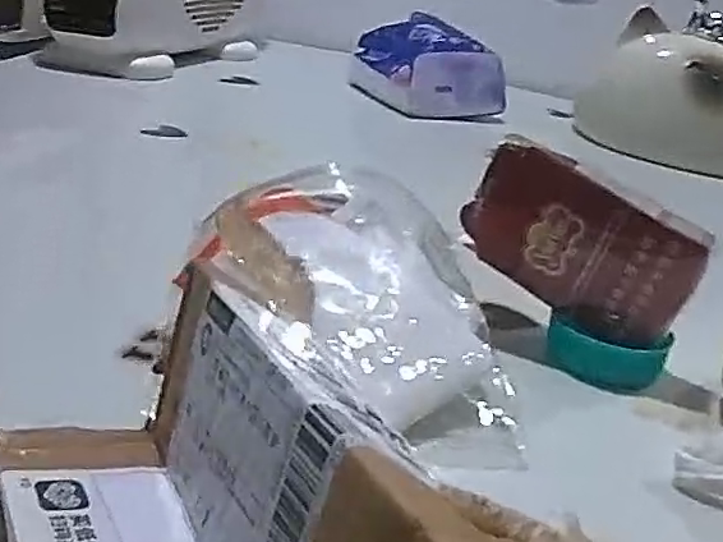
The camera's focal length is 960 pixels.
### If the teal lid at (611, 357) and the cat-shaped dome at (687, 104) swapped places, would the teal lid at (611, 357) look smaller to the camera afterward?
yes

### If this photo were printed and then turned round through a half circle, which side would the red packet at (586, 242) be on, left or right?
left

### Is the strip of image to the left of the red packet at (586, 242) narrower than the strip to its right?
no

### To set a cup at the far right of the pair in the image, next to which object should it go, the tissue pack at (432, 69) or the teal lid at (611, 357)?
the teal lid

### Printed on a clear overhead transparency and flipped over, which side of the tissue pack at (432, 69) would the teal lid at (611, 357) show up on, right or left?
left

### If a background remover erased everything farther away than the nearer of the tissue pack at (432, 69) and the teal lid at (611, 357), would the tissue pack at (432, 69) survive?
no

